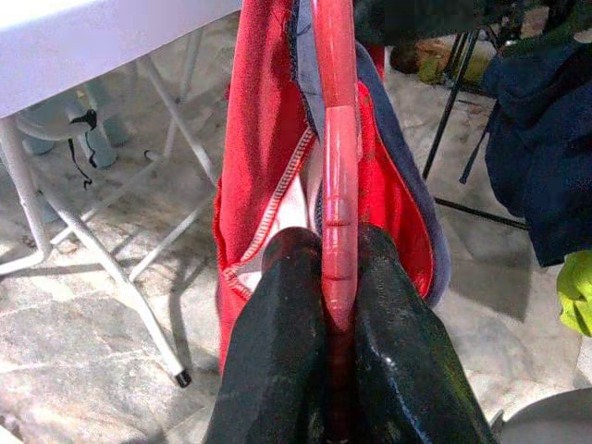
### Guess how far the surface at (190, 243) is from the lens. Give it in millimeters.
1009 mm

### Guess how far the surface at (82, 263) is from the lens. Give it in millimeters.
952 mm

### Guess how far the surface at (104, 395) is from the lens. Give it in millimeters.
759 mm

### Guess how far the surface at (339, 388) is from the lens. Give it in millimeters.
66 mm

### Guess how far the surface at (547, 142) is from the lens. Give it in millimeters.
493 mm

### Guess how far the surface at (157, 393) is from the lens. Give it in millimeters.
767 mm

